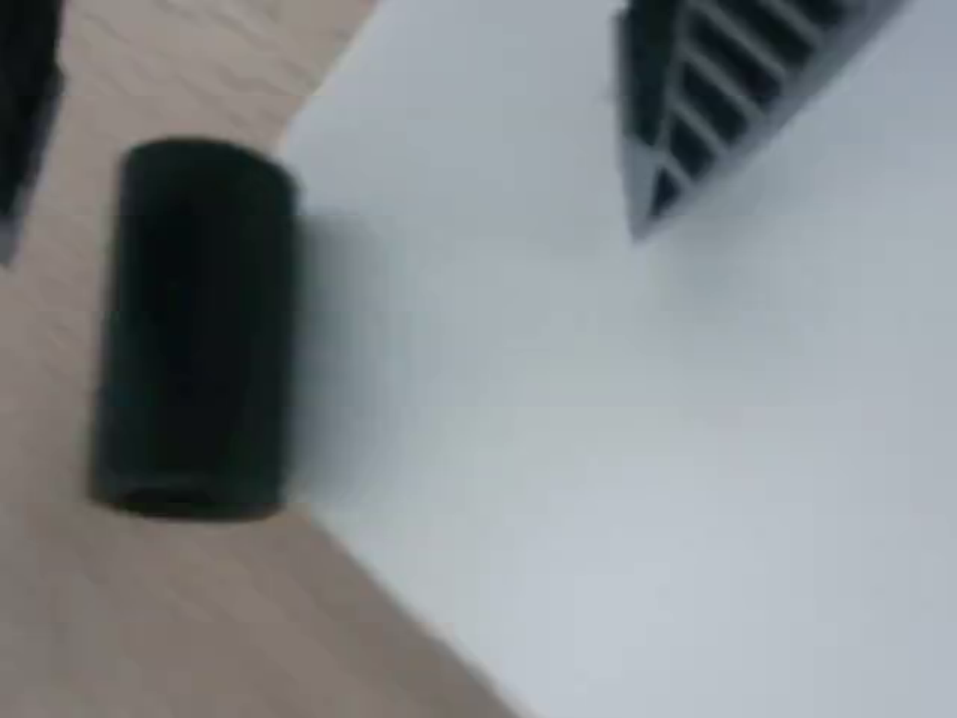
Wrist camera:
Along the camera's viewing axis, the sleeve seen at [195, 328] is 10.5 centimeters out.
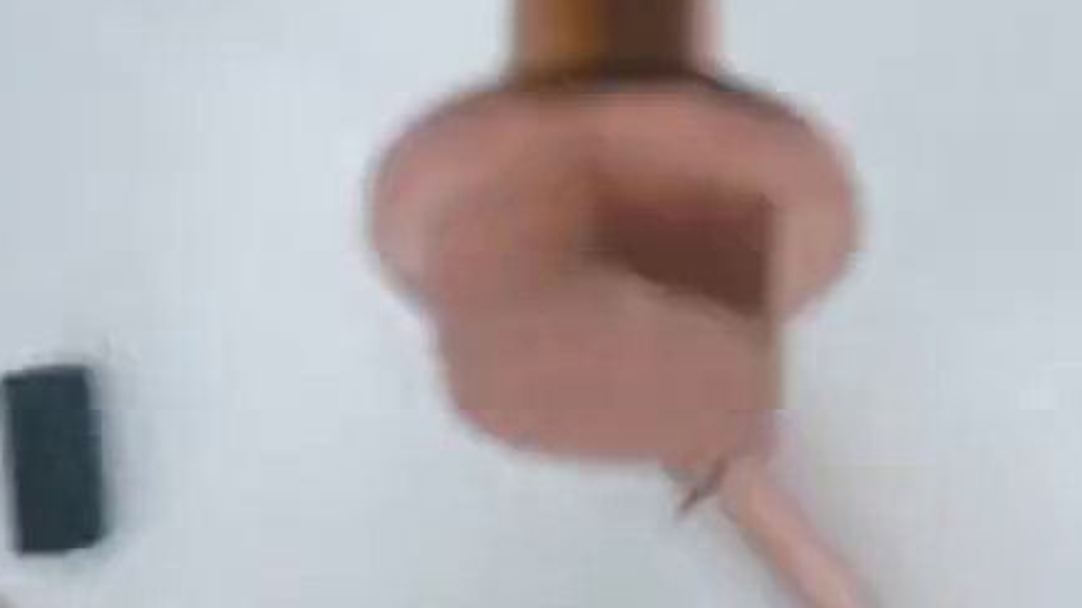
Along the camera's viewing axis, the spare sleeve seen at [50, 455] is 30.0 centimeters out.
